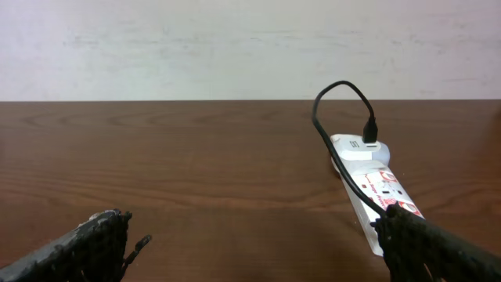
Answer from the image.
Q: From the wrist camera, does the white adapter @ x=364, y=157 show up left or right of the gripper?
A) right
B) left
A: A
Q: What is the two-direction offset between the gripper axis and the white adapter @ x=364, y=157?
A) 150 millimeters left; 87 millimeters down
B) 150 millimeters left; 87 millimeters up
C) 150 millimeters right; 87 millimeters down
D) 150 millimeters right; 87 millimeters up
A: C
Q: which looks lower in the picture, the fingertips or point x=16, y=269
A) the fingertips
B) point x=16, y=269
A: B
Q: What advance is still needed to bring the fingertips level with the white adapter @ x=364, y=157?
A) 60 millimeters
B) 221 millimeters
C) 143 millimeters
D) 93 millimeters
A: B
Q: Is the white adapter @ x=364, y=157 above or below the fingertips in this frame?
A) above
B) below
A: A
